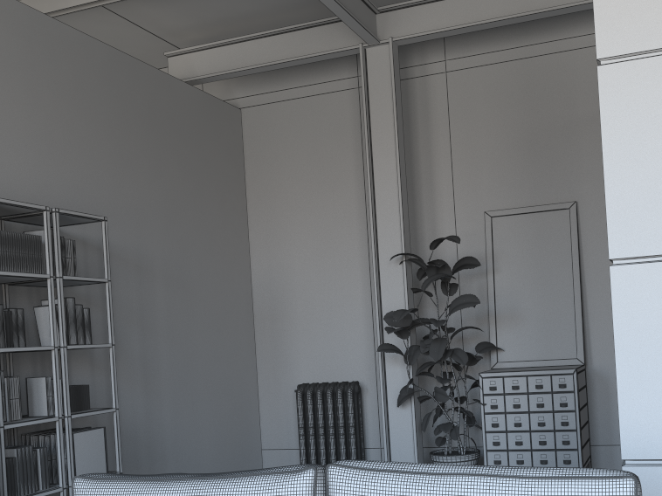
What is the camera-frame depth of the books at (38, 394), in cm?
479.5
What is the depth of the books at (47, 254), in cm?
479.2
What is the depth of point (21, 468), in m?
4.510
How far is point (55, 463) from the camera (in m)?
4.911
